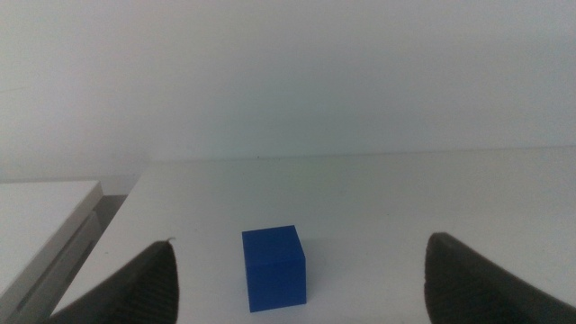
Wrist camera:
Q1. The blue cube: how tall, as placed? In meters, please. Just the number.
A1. 0.056

